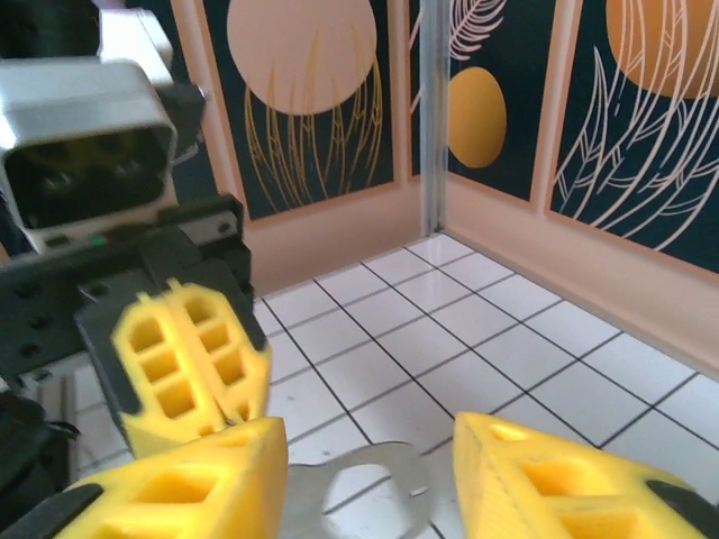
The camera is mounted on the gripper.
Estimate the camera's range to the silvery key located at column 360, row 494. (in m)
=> 0.455 metres
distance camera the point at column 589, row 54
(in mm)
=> 594 millimetres
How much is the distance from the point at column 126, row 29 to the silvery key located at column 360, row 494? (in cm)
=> 44.7 centimetres
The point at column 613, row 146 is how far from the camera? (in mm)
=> 606 millimetres
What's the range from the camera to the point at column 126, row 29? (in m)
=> 0.134 metres
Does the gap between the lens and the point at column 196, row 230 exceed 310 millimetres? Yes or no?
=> no
